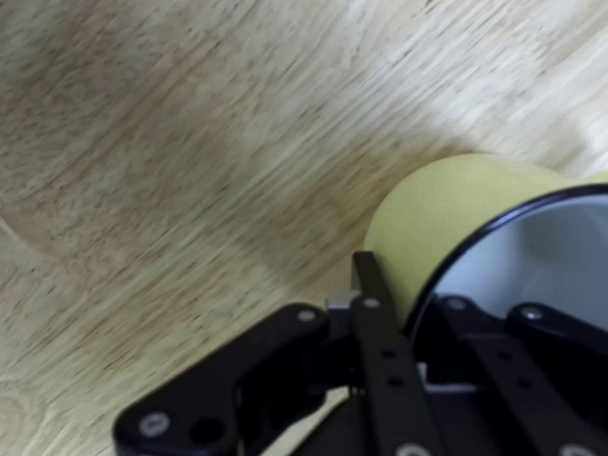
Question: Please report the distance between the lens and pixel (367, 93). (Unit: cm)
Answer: 18.4 centimeters

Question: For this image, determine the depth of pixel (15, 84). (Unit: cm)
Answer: 17.6 centimeters

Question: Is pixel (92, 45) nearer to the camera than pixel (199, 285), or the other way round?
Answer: pixel (92, 45)

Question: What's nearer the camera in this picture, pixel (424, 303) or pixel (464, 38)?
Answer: pixel (424, 303)

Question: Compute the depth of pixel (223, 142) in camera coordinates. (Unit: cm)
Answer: 18.7 centimeters

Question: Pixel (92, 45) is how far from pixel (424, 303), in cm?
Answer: 15.0 centimeters

